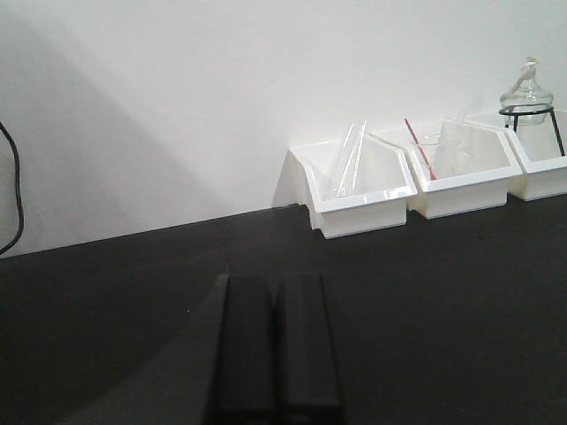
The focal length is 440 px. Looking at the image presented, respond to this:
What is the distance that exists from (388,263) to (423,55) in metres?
0.462

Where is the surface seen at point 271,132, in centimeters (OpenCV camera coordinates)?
(-0.8, -11.5, 84.6)

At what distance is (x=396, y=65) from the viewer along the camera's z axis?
33.09 inches

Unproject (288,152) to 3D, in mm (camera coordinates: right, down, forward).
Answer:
(25, -77, 860)

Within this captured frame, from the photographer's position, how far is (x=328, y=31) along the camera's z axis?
0.809 meters

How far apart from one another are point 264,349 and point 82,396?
404 millimetres

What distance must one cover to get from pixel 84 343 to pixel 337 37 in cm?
64.4

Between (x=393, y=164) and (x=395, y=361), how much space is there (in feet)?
1.212

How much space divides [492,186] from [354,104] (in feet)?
0.967

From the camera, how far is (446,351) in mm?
397

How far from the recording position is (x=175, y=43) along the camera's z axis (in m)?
0.785

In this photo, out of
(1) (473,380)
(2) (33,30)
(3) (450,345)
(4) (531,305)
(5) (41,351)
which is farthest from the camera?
(2) (33,30)

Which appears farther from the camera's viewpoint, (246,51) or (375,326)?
(246,51)

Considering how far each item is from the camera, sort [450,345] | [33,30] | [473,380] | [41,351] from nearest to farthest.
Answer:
[473,380] → [450,345] → [41,351] → [33,30]

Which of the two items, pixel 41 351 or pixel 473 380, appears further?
pixel 41 351

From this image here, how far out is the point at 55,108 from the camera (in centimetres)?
78.8

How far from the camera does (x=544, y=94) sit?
2.421 feet

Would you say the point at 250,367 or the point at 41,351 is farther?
the point at 41,351

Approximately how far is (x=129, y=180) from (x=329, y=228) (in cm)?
40.3

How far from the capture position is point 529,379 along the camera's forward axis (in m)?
0.352

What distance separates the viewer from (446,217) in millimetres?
690

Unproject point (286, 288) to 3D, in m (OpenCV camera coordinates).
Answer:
(0.003, 0.023, 0.105)

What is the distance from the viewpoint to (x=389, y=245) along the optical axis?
62.6 centimetres
